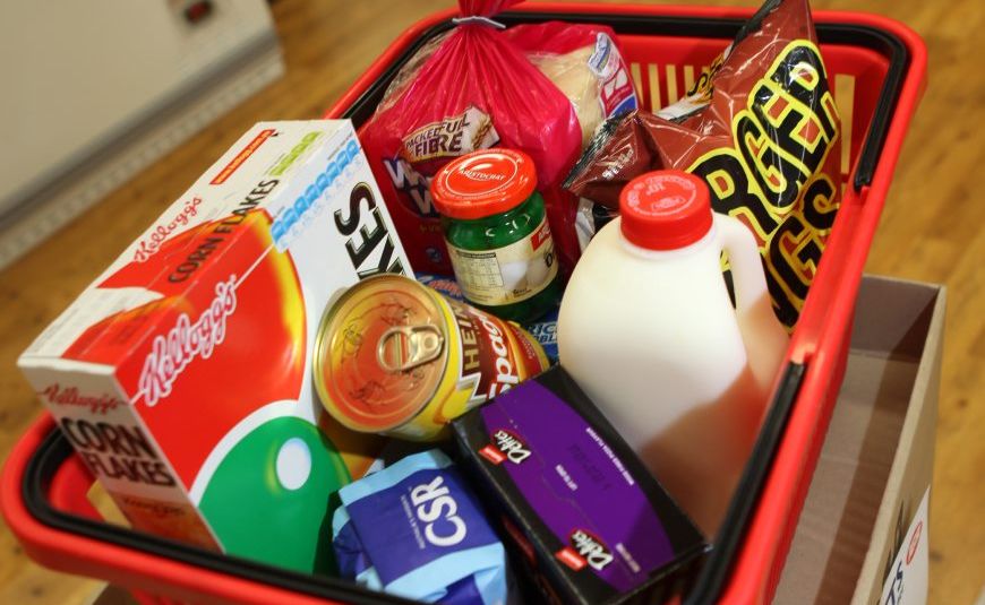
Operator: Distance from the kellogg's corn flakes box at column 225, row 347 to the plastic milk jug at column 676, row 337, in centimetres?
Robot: About 22.5 cm.
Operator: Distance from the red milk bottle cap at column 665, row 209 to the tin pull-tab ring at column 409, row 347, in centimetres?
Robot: About 15.4 cm.
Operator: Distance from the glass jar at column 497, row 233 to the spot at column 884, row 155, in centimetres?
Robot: About 22.0 cm.
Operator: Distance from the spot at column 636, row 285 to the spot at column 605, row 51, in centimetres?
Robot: About 25.0 cm.
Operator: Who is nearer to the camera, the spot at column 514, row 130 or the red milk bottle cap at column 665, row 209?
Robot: The red milk bottle cap at column 665, row 209 is nearer the lens.
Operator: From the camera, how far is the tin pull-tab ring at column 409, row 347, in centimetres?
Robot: Its depth is about 78.8 cm.
